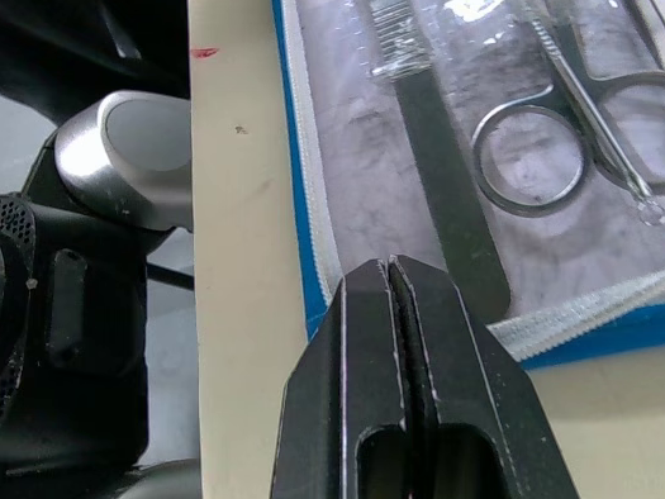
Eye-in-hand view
Q1. Estimate the camera's range to the point at x=561, y=172. In centimetres, please. Tell me briefly.
A1. The range from the camera to the point at x=561, y=172 is 10.0 centimeters.

Q2. Estimate the camera's range to the point at x=150, y=195. In centimetres, please. Tell me briefly.
A2. The range from the camera to the point at x=150, y=195 is 30.3 centimeters.

Q3. Estimate the camera's range to the point at x=264, y=8. In centimetres, please. Tell me briefly.
A3. The range from the camera to the point at x=264, y=8 is 14.2 centimeters.

Q4. Estimate the camera's range to the point at x=456, y=24. In centimetres, please. Tell me briefly.
A4. The range from the camera to the point at x=456, y=24 is 12.5 centimeters.

